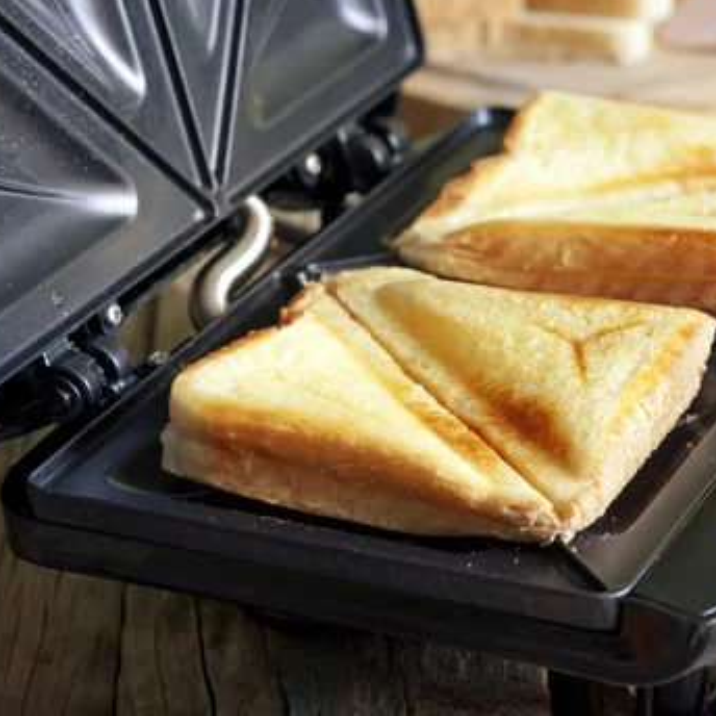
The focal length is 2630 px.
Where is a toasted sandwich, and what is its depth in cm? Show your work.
Pixel: (438, 406)
Edges: (171, 419), (696, 390)
Apparent size = √((696 - 171)² + (419 - 390)²) = 526 px
Physical size ≈ 11.5 cm
Distance from the camera = focal length × physical size / apparent size = 2630 × 11.5 / 526 = 57.5 cm
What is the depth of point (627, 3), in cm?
97.3
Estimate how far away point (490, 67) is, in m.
0.964
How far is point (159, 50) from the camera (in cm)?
65.2
